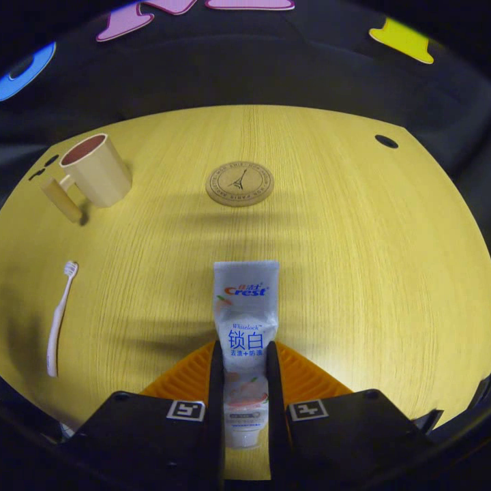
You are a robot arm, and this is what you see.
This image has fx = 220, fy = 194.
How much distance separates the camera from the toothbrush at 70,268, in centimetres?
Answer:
~21.7 centimetres
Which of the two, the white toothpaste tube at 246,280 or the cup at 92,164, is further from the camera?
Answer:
the cup
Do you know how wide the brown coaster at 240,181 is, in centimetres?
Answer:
~8.9 centimetres
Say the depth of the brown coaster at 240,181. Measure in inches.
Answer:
~11.0 inches
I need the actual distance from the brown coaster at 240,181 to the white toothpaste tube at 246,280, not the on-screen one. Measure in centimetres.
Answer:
~19.7 centimetres
